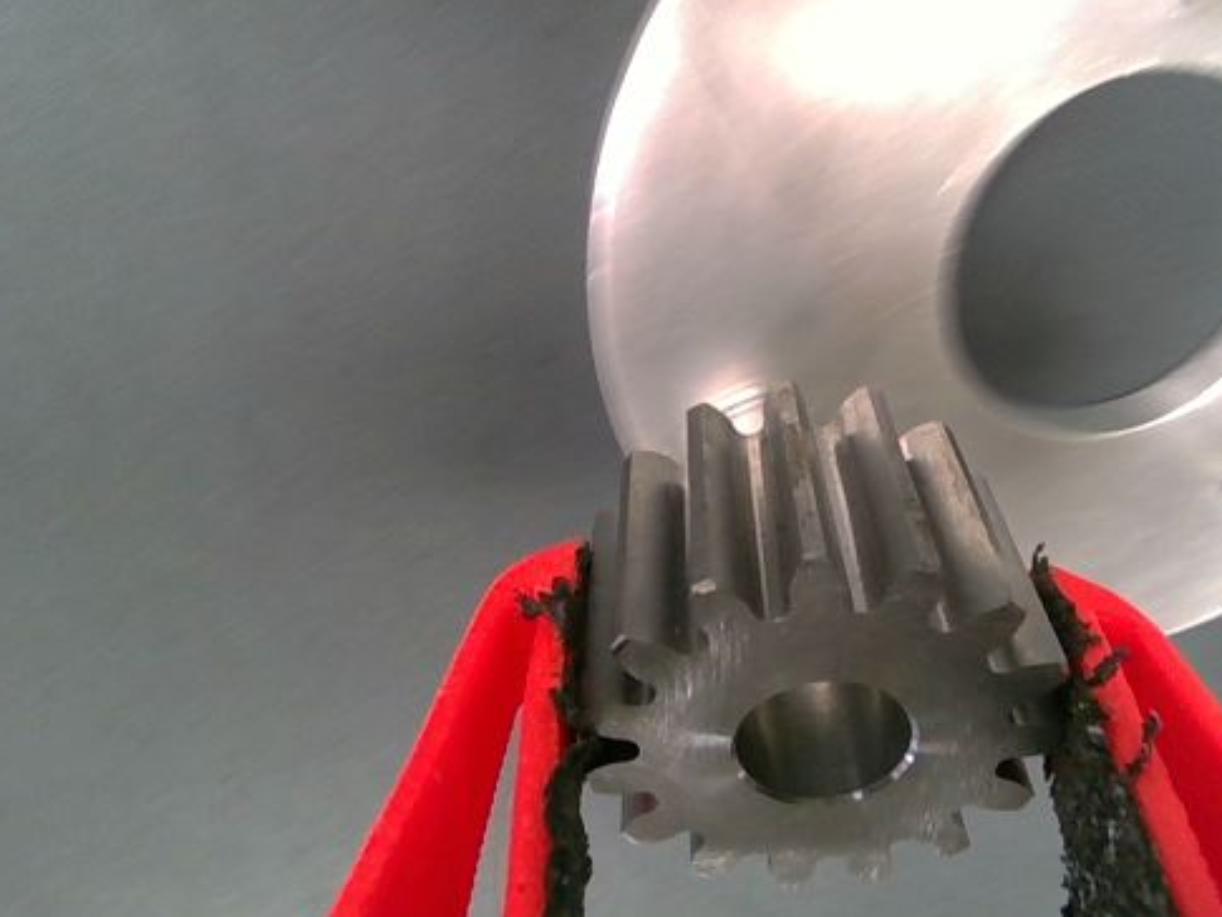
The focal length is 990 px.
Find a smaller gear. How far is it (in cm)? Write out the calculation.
Pixel: (827, 661)
Edges: (590, 620), (1060, 651)
Size in the image = √((1060 − 590)² + (651 − 620)²) = 471 px
Real size ≈ 4.0 cm
Distance from the camera = focal length × real size / size in the image = 990 × 4.0 / 471 = 8.4 cm
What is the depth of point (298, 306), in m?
0.124
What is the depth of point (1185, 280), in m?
0.141
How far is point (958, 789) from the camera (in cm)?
8.7
